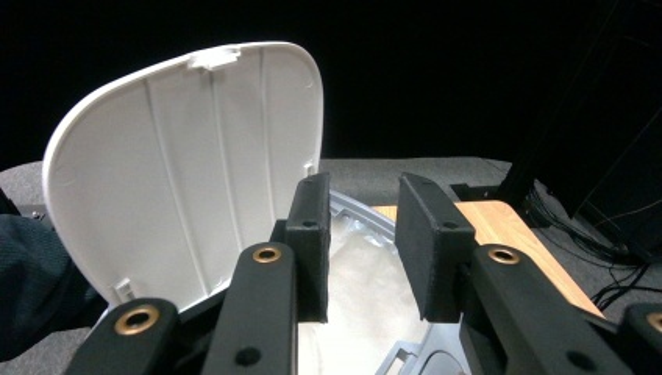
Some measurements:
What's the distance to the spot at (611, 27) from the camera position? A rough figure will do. The camera sees the spot at (611, 27) at a depth of 110 centimetres.
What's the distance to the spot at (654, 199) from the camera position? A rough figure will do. The camera sees the spot at (654, 199) at a depth of 120 centimetres.
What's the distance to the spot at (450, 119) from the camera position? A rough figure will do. The camera sees the spot at (450, 119) at a depth of 142 centimetres.
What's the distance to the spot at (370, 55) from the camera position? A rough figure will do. The camera sees the spot at (370, 55) at a depth of 118 centimetres.
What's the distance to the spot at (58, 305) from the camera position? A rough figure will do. The camera sees the spot at (58, 305) at a depth of 37 centimetres.
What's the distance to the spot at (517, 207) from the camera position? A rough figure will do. The camera sees the spot at (517, 207) at a depth of 159 centimetres.
